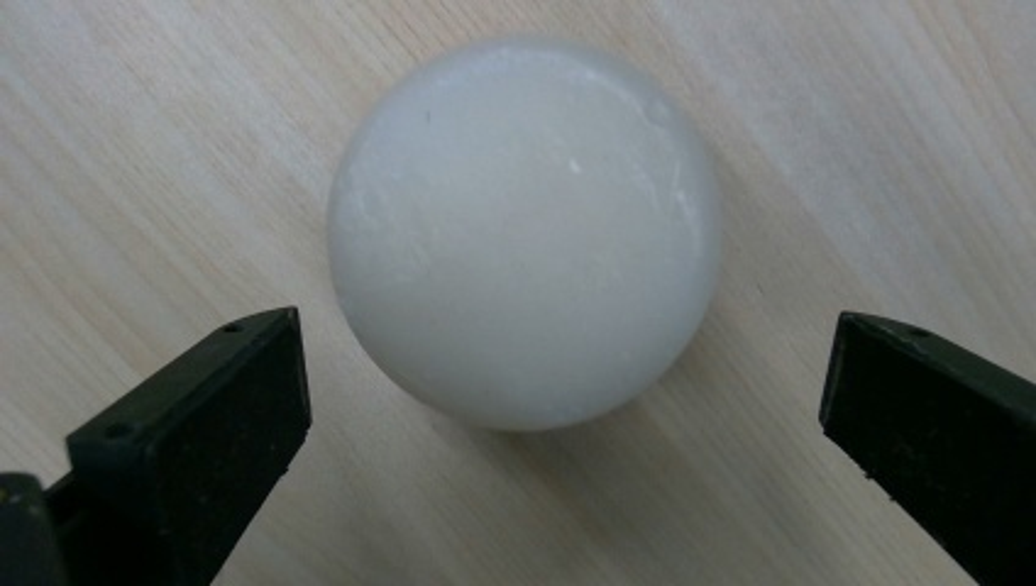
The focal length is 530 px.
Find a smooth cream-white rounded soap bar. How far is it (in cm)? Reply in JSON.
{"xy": [524, 216], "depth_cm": 7.9}
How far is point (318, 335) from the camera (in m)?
0.124
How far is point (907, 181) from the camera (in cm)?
11.3
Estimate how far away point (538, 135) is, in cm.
7.8
